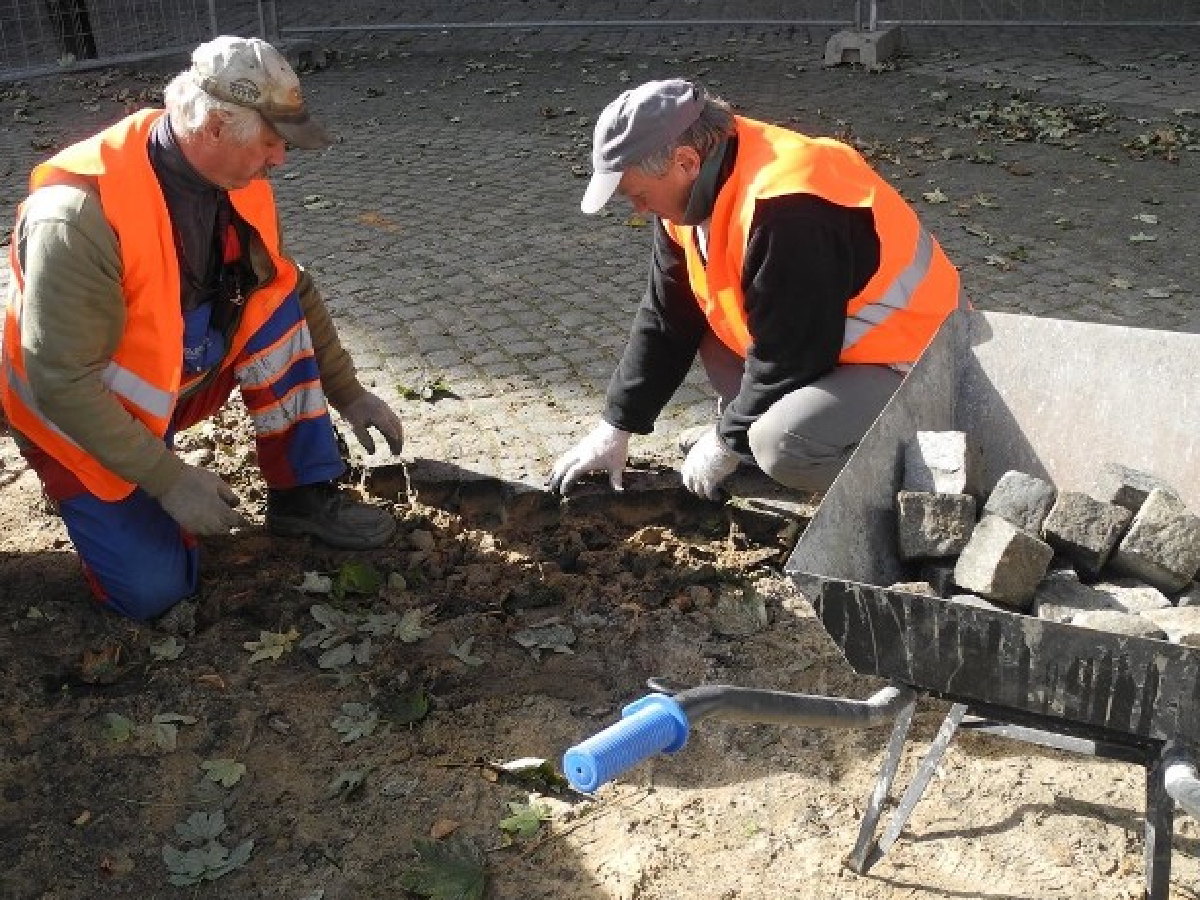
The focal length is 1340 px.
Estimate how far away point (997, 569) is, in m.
2.525
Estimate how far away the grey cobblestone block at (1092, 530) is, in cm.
263.5
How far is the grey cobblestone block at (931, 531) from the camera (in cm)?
272.5
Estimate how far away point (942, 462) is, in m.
2.871
